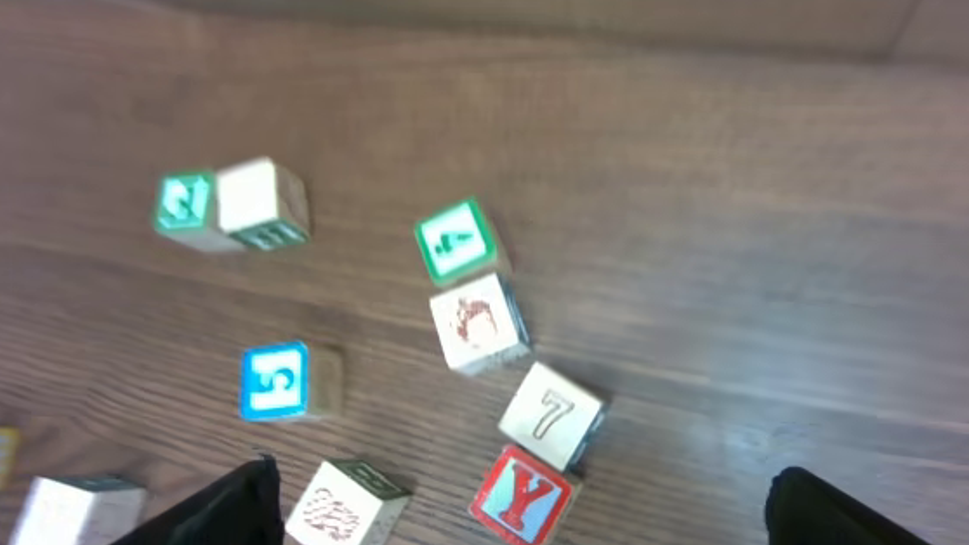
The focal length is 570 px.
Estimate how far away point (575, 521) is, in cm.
22.7
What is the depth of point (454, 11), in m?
0.304
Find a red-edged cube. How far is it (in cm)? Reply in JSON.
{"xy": [527, 495], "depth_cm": 20.3}
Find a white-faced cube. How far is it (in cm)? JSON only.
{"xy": [353, 504], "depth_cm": 21.7}
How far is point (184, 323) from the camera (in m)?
0.290
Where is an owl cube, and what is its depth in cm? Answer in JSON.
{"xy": [290, 387], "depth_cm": 23.5}
